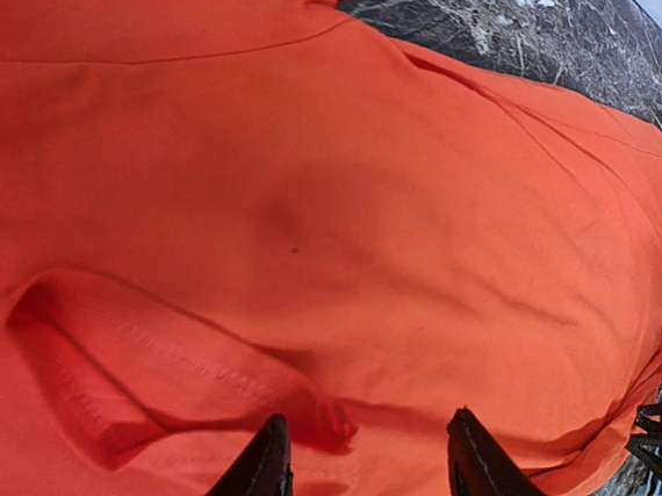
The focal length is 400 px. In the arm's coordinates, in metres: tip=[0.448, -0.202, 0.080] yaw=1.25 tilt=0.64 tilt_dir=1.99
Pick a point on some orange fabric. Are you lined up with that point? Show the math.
Orange fabric: at (272, 206)
Going straight down, the gripper lands at: (296, 362)
Error right in the image: about -0.007 m
Error up in the image: about 0.059 m
Image right, in the arm's axes = (cos(yaw), sin(yaw)) = (cos(1.25), sin(1.25)) = (0.315, 0.949)
Image up, in the arm's axes = (-sin(yaw), cos(yaw)) = (-0.949, 0.315)
Move = error right * image right + error up * image up = -0.007 * (0.315, 0.949) + 0.059 * (-0.949, 0.315) = (-0.058, 0.012) m
New position = tip + move = (0.448, -0.202) + (-0.058, 0.012) = (0.390, -0.190) m
Length of the move = sqrt((-0.058)^2 + 0.012^2) = 0.059 m
Lined up (within 0.02 m)? 0.059 >= 0.02, so no
